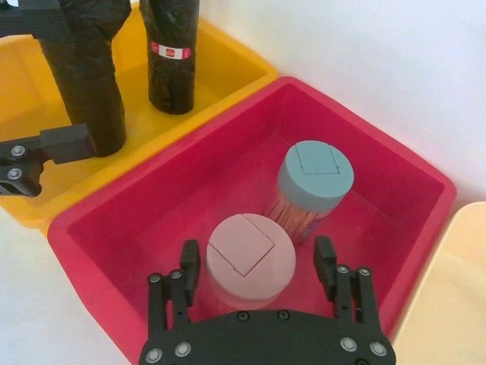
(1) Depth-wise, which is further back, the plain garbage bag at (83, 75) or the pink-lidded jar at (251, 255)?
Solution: The plain garbage bag lies farther out.
